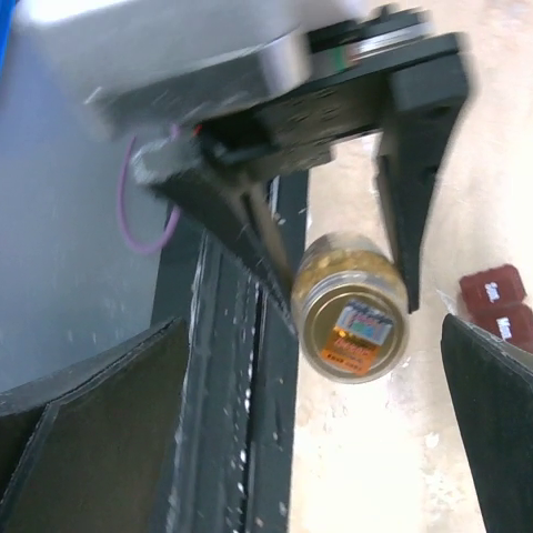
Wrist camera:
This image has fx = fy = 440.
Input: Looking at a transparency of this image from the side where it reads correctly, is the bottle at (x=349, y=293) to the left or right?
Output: right
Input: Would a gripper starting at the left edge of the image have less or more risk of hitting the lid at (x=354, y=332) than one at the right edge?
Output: less
